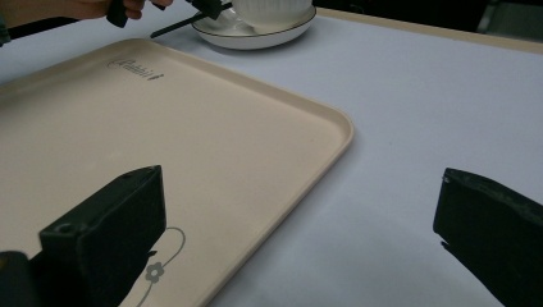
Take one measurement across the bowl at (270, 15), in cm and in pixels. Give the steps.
Actual size ≈ 9.0 cm
Edges: (240, 17), (302, 17)
Size in the image = 302 - 240 = 62 px
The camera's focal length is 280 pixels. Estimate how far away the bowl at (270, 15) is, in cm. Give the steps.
Depth = focal length · actual size / size in the image = 280 · 9.0 / 62 = 40.6 cm
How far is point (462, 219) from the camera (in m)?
0.08
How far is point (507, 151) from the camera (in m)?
0.21
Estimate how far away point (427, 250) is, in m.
0.16
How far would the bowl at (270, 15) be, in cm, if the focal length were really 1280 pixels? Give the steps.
Depth = focal length · actual size / size in the image = 1280 · 9.0 / 62 = 185.8 cm
